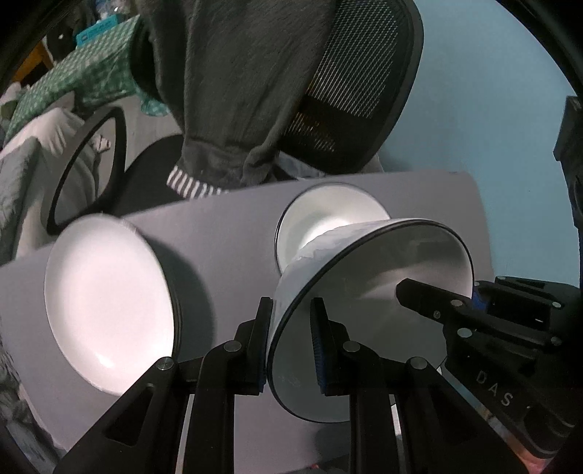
[request] How long would a straight line from the table at 226,233 to pixel 211,280 be in cm? Round it. Just the number.
[reply] 5
[request] From where this photo was taken, how far away is the table at 226,233 in cm? Round it. Just the number.
[reply] 21
[request] Can you tell how far pixel 442,82 is from the camera in cm? Round it. Just the number.
[reply] 28
[request] Is the camera closer to pixel 159,96 than to pixel 351,321?
[reply] no
[request] Of the two, pixel 211,280 and pixel 160,410, which is closest to the camera?
[reply] pixel 160,410
[request] Please report the distance between the lens and pixel 207,203. Report lengths in cm. Round it. Just the number.
[reply] 21
